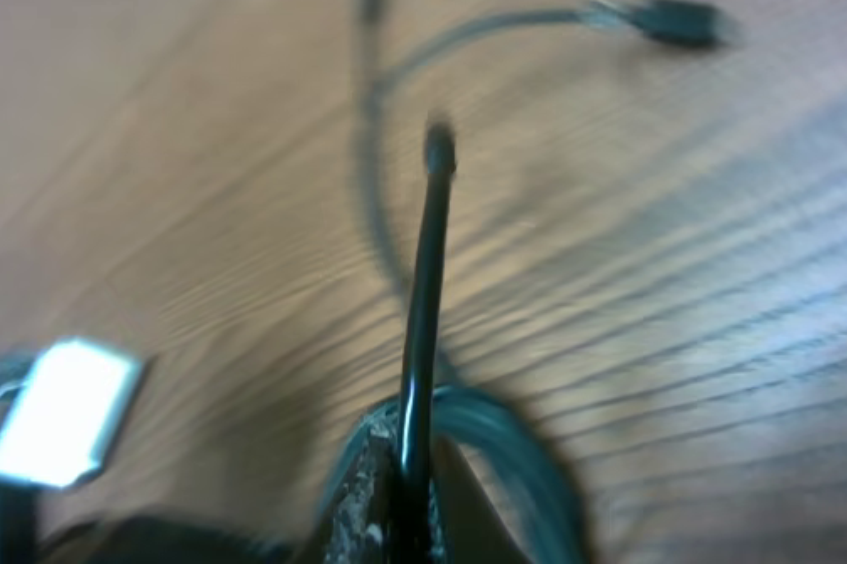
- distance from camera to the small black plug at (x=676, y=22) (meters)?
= 0.171
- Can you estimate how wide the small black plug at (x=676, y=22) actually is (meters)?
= 0.014
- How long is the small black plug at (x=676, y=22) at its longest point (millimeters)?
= 34
